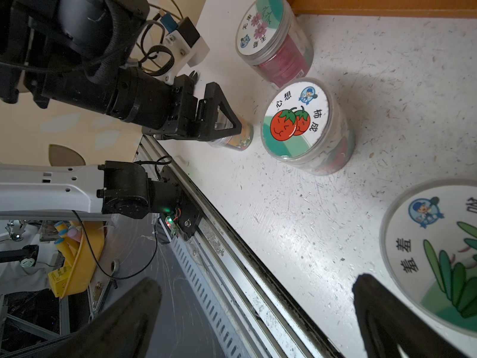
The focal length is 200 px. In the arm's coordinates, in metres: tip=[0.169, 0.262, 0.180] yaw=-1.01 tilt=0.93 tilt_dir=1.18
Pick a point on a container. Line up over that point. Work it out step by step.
Container: at (274, 47)
Where the gripper would land: (347, 255)
Error right in the picture ≈ -0.042 m
Error up in the picture ≈ 0.230 m
Picture right, in the arm's axes = (cos(yaw), sin(yaw)) = (cos(-1.01), sin(-1.01)) = (0.532, -0.847)
Picture up, in the arm's axes = (-sin(yaw), cos(yaw)) = (0.847, 0.532)
Move = error right × picture right + error up × picture up = -0.042 × (0.532, -0.847) + 0.230 × (0.847, 0.532) = (0.172, 0.158) m
New position = tip + move = (0.169, 0.262) + (0.172, 0.158) = (0.341, 0.420) m
Length of the move = √(0.172² + 0.158²) = 0.234 m
Lined up already (within 0.02 m)? 0.234 ≥ 0.02, so no
